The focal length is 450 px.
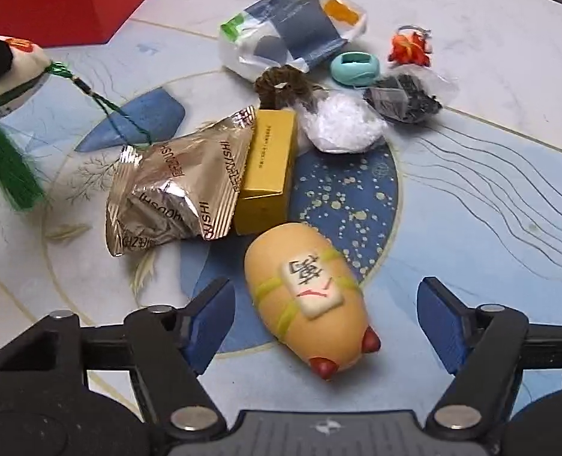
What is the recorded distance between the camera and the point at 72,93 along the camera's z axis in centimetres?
38.2

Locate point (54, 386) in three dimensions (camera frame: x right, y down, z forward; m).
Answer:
(-0.037, 0.026, 0.063)

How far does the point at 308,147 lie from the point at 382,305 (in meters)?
0.129

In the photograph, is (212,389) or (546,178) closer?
(212,389)

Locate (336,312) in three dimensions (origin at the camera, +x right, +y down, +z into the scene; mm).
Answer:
(24, 37, 193)

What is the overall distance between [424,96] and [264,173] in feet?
0.452

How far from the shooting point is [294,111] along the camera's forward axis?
0.987ft

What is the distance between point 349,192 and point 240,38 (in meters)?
0.147

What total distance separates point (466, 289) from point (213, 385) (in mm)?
147

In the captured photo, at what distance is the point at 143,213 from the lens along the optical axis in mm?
249

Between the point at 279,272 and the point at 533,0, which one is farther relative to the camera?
the point at 533,0

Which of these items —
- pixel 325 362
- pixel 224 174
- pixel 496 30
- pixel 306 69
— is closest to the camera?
pixel 325 362

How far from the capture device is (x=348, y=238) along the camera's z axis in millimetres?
265

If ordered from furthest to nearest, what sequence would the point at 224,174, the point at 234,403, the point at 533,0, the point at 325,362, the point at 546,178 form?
1. the point at 533,0
2. the point at 546,178
3. the point at 224,174
4. the point at 234,403
5. the point at 325,362

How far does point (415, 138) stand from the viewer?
1.013 ft

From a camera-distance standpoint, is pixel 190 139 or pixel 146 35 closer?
pixel 190 139

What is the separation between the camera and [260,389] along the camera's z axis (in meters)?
0.216

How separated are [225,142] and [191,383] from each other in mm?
213

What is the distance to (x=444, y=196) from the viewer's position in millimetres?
276

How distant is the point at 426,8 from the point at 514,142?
0.218 metres

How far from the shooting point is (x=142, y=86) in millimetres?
374

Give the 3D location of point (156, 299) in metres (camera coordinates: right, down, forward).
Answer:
(-0.072, 0.042, 0.251)

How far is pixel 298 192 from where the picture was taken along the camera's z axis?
28.9 cm
